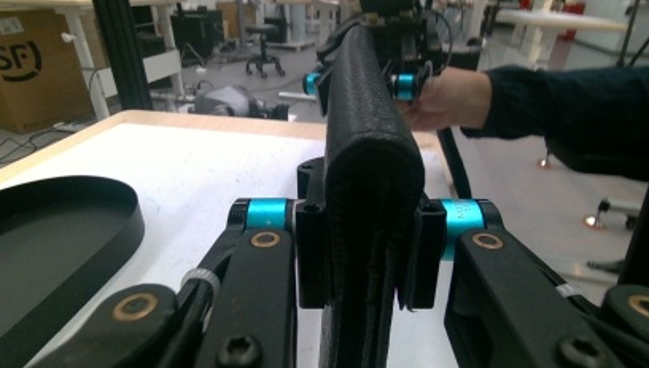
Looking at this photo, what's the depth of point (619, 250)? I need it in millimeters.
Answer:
The camera is 1275 millimeters from point (619, 250).
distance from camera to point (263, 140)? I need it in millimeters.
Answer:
Depth: 505 millimeters.
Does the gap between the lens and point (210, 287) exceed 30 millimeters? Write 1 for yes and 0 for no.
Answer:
1
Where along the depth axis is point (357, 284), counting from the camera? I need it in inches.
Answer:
About 3.2 inches from the camera.
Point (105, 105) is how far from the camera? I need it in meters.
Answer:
Looks like 1.954 meters.
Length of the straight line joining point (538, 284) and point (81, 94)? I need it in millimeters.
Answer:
Roughly 2868 millimeters.
